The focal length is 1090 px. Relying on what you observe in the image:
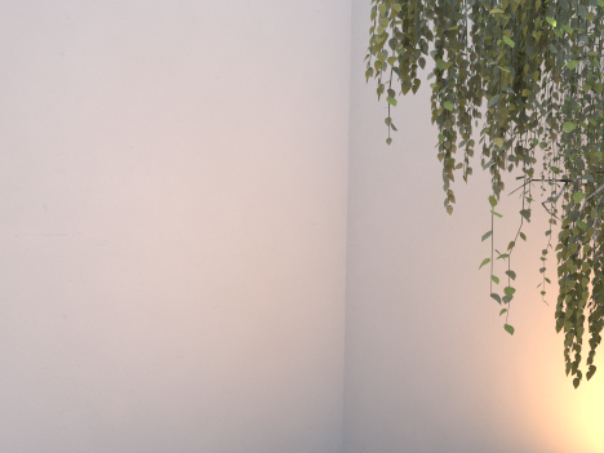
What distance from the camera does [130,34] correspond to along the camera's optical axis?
437cm

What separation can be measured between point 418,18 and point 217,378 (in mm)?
2317

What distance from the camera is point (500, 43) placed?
2.42 meters

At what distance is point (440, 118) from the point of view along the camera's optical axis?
2672 millimetres

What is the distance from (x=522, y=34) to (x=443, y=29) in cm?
23

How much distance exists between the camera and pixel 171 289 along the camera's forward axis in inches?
176

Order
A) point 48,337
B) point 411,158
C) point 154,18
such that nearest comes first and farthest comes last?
1. point 48,337
2. point 154,18
3. point 411,158

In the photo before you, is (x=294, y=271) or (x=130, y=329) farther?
(x=294, y=271)

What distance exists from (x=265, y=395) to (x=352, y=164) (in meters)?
1.07

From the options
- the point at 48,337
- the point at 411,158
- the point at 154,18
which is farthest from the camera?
the point at 411,158

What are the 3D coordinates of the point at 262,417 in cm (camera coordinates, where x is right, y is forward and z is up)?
(-16, 473, -79)

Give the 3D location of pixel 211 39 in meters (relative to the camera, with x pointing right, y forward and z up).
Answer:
(-0.32, 4.59, 0.69)

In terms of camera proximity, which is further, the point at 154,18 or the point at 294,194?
the point at 294,194

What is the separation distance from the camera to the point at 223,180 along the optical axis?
15.1 feet

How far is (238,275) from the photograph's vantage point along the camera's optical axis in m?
4.66

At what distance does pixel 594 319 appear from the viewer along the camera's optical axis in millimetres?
2507

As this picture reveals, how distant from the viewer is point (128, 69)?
4.36m

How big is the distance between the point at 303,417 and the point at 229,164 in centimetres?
111

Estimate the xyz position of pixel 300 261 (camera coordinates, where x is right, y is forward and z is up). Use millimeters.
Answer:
(-8, 4861, -148)

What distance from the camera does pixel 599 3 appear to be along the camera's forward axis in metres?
2.65

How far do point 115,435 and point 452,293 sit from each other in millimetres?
1352

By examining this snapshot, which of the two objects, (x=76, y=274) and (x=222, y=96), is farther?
(x=222, y=96)

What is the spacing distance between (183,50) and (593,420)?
2056 mm
